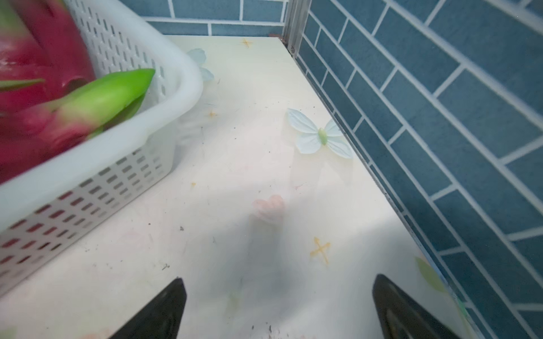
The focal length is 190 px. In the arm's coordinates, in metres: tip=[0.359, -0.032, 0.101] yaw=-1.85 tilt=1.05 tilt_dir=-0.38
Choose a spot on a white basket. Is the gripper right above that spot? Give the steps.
White basket: pixel (49, 191)
Spot straight below the gripper: (256, 295)
Offset right in the picture ≈ -0.104 m
Offset up in the picture ≈ 0.030 m
Picture right, in the arm's axes = (cos(yaw), sin(yaw)) = (cos(-1.85), sin(-1.85)) = (-0.276, -0.961)
Picture up, in the arm's axes = (-sin(yaw), cos(yaw)) = (0.961, -0.276)
Move = offset right × picture right + offset up × picture up = -0.104 × (-0.276, -0.961) + 0.030 × (0.961, -0.276) = (0.058, 0.092) m
New position = tip + move = (0.359, -0.032) + (0.058, 0.092) = (0.417, 0.060) m
Distance to move = √(0.058² + 0.092²) = 0.109 m
Lined up (within 0.02 m)? 0.109 ≥ 0.02, so no
